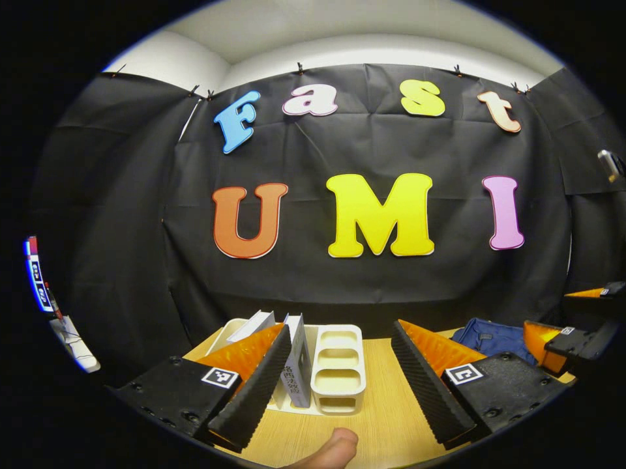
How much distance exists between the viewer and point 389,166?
1.897 feet

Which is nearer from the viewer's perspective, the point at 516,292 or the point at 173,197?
the point at 516,292

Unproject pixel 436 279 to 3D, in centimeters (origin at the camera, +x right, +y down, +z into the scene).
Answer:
(37.5, 16.0, 53.6)

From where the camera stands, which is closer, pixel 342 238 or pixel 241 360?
pixel 241 360

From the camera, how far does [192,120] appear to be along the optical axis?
80.0 cm

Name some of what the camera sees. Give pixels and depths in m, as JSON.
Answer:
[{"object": "light wooden table", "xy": [378, 391], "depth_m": 0.324}, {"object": "cream plastic bookshelf", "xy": [338, 371], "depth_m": 0.293}, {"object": "schoolbag", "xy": [491, 337], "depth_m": 0.327}]

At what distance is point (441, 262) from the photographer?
0.530m

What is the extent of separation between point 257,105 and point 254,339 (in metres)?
0.970

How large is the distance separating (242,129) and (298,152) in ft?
1.046

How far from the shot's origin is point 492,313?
485 millimetres

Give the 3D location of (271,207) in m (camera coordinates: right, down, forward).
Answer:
(-0.136, -0.099, 0.655)

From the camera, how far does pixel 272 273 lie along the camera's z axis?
640 millimetres

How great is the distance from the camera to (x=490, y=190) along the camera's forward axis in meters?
0.456

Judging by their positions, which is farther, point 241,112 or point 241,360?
point 241,112

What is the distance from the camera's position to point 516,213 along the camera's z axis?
1.379ft

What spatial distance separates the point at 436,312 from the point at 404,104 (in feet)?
2.822

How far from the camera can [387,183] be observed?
22.66 inches

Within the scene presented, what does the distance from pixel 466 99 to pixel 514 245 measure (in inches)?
26.76
